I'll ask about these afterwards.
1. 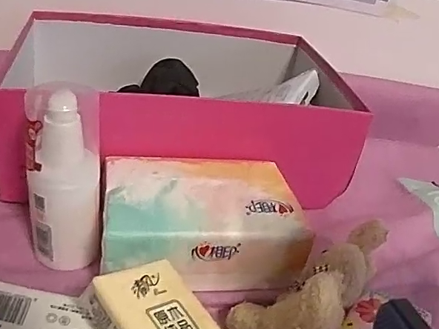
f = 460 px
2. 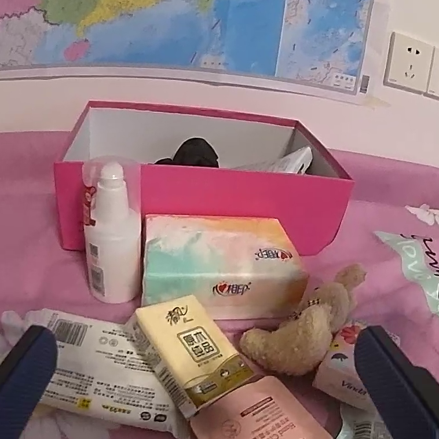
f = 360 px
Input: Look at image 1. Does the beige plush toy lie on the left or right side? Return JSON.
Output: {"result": "right"}
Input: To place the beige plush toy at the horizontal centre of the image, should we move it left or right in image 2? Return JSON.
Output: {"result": "left"}
